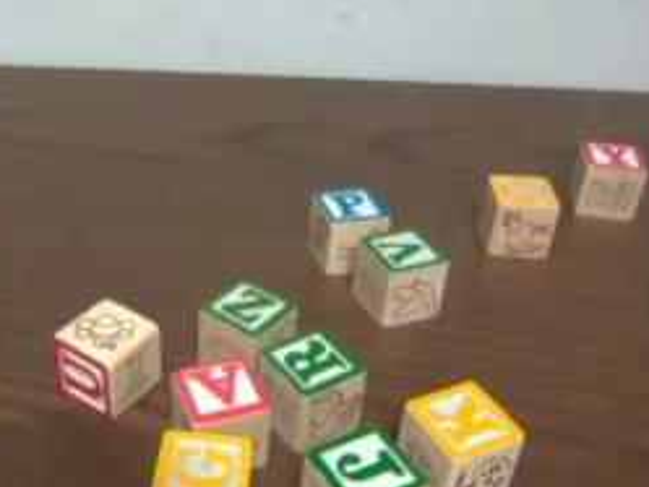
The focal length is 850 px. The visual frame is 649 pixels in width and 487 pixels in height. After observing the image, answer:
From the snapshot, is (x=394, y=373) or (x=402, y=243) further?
(x=402, y=243)

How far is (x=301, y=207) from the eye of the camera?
0.462 m

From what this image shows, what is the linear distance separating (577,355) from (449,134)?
0.207 meters

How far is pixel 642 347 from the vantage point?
0.389 meters

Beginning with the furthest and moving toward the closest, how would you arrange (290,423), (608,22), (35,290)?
1. (608,22)
2. (35,290)
3. (290,423)

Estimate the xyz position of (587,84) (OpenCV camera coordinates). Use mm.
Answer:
(179, -110, 627)

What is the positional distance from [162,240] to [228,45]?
0.221 metres

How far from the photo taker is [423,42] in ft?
1.976

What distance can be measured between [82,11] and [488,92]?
286 millimetres

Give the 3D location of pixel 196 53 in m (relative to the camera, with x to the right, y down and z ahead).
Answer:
(-0.092, -0.135, 0.596)

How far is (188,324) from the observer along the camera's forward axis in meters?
0.372

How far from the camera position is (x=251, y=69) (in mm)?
606

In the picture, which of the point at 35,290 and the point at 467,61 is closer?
the point at 35,290

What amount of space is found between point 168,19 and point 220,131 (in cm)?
11.0

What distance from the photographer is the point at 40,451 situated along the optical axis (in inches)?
11.90

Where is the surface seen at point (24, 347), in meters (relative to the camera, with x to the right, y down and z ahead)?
(-0.129, 0.045, 0.347)

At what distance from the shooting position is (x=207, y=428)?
28.6 cm

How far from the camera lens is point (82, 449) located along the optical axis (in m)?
0.305

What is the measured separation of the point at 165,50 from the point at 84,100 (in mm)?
74

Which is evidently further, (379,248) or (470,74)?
(470,74)

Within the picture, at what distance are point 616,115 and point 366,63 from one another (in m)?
0.166

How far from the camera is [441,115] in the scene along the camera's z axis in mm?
570

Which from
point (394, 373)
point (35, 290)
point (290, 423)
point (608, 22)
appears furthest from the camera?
point (608, 22)
